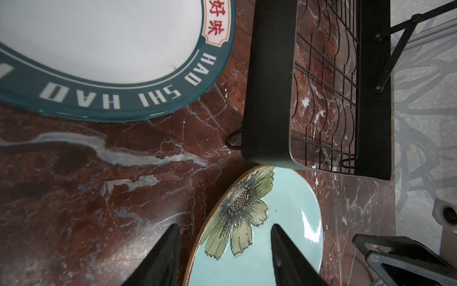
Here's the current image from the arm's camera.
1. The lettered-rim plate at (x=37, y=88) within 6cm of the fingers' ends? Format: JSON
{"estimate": false}
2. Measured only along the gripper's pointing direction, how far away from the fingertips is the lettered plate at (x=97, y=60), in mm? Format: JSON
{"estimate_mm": 54}
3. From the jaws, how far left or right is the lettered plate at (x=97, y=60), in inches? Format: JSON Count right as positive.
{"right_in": -3.3}
